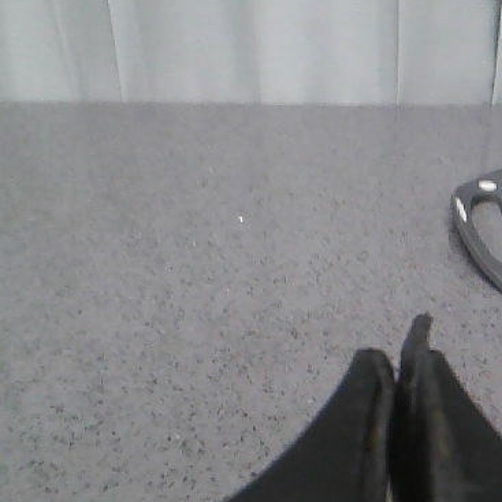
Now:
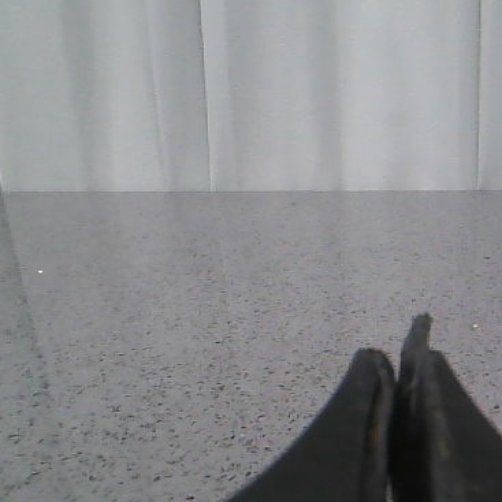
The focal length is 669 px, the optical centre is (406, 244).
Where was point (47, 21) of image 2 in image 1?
out of view
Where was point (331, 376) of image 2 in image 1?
[255, 365]
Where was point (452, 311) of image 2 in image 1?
[365, 279]
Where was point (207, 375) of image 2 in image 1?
[140, 365]
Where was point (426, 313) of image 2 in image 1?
[341, 282]
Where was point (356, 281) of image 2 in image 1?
[276, 238]
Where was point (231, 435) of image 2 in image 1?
[168, 437]
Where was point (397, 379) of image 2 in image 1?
on the gripper
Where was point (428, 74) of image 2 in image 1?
out of view
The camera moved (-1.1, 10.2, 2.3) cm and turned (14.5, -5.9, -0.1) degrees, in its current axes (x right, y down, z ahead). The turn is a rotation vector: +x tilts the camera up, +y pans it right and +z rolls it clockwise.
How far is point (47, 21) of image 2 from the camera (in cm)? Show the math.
In image 1: out of view, so can't triangulate
Depth by eye ≈ 72.3 cm
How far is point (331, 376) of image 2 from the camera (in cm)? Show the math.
In image 1: (255, 365)
Lens distortion: small
Corrected for the turn = (255, 365) rotated by (-14.5, 5.9, 0.1) degrees = (317, 548)
Parallax in y = 548 - 376 = 172 px
Pixels from centre = 548 - 244 = 304 px
Depth = (focal length * move down - pixels from centre * move ahead) / parallax = (669 * 10.2 - 304 * 2.3) / 172 = (6823.8 - 699.2) / 172 = 6124.6 / 172 = 35.6 cm
